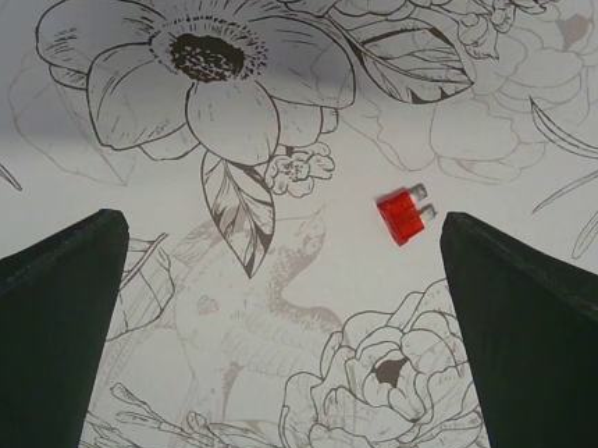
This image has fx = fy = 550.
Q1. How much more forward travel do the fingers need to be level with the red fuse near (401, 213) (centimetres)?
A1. The red fuse near (401, 213) is 3.2 centimetres ahead.

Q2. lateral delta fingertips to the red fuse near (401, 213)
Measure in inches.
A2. About 1.9 inches to the right.

